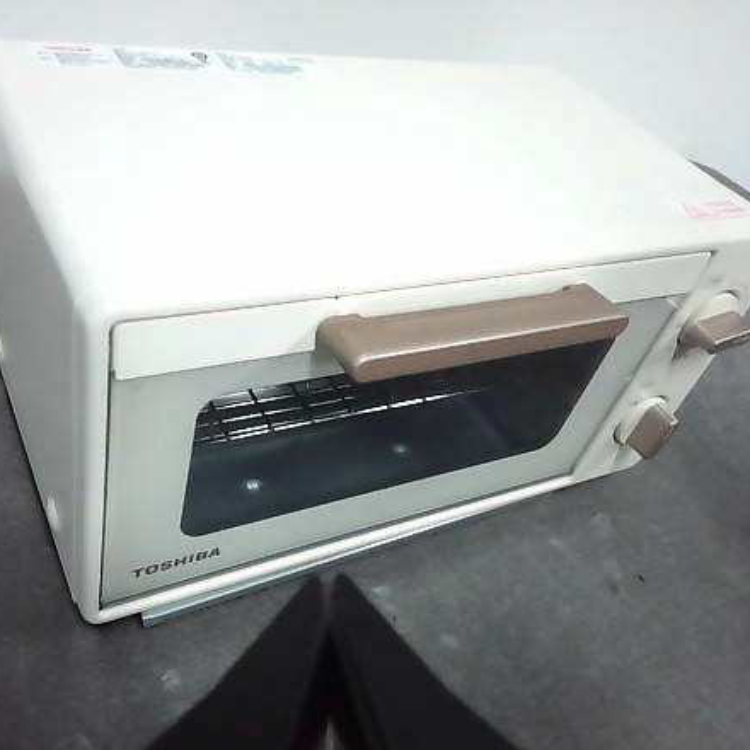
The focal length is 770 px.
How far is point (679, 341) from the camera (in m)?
0.404
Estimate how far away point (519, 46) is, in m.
0.787
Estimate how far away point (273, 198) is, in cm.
30.0
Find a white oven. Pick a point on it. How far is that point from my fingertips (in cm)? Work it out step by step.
Where the fingertips would meet: pixel (336, 596), depth: about 12.3 cm
White oven: pixel (326, 307), depth: about 27.3 cm
Forward = object depth - fingertip depth = 27.3 - 12.3 = 15.0 cm
Right of the fingertips: about -0.2 cm
Down from the fingertips: about -6.6 cm
Straight-line distance = sqrt(forward^2 + right^2 + down^2) = sqrt(15.0^2 + (-0.2)^2 + (-6.6)^2) = 16.4 cm
